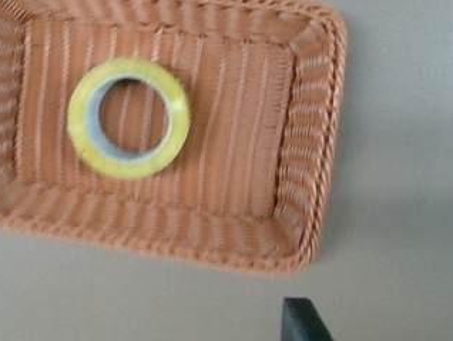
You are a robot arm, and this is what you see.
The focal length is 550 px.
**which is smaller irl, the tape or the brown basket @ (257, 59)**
tape

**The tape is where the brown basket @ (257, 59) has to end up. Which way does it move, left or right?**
left

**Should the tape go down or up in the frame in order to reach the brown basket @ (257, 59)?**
up

